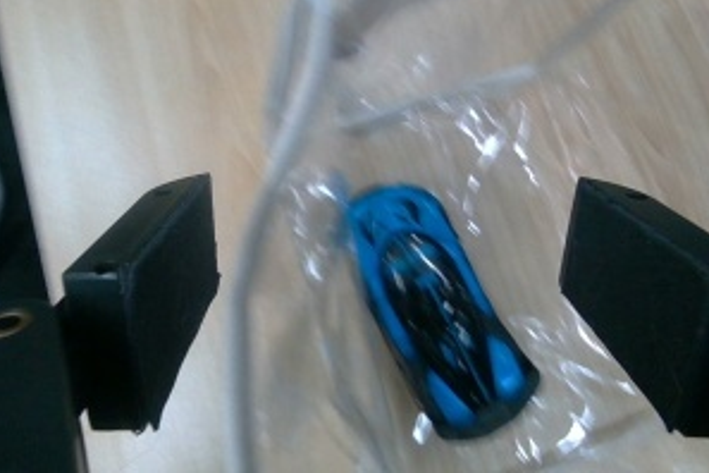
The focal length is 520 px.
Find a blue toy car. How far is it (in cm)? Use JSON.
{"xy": [471, 373], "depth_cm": 28.6}
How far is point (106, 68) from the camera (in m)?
0.334
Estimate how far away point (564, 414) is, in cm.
32.0
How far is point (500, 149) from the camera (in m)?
0.352
